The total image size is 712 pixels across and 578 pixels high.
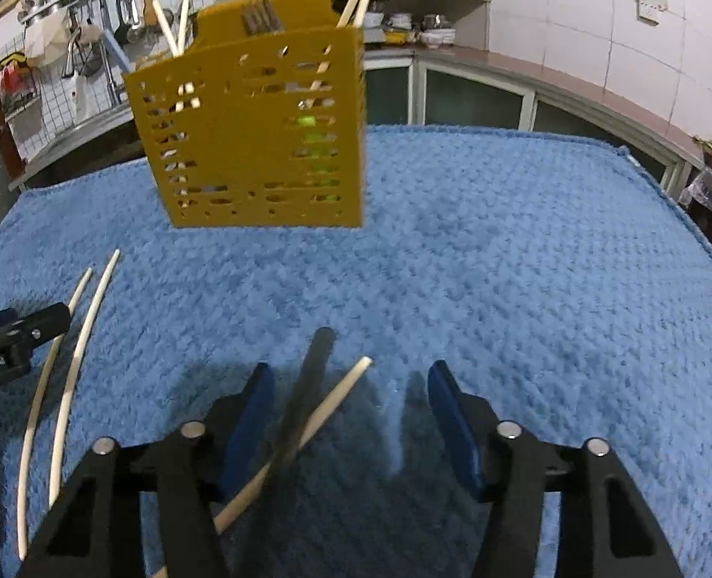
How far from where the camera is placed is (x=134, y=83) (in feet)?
0.44

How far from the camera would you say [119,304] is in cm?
16.9

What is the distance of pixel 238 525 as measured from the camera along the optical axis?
0.304ft

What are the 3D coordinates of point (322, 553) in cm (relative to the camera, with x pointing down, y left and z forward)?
(9.5, 1.1, 8.7)

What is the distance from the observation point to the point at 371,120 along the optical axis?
3.758 feet

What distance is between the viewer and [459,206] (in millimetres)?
224

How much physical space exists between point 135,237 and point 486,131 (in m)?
0.38

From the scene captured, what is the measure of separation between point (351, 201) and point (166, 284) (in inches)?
5.06

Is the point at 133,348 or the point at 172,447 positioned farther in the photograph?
the point at 133,348

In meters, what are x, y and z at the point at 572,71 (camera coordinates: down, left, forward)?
(-0.939, -0.956, 0.930)

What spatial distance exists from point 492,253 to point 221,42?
246 mm

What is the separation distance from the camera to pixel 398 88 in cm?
109.7

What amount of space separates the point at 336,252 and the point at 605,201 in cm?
26.5

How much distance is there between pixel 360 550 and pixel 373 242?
165mm

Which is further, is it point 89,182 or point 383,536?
point 89,182

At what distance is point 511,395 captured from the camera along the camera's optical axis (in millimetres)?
127

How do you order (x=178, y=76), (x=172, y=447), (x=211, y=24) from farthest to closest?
(x=211, y=24) > (x=178, y=76) > (x=172, y=447)

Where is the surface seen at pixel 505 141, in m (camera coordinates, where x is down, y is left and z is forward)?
(-0.169, -0.174, 0.318)

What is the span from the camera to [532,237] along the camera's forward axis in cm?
19.8

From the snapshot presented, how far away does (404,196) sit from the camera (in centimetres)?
23.4

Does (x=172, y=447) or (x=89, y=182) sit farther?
(x=89, y=182)

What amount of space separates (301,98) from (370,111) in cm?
113.0

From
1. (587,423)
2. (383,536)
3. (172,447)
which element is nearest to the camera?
(172,447)
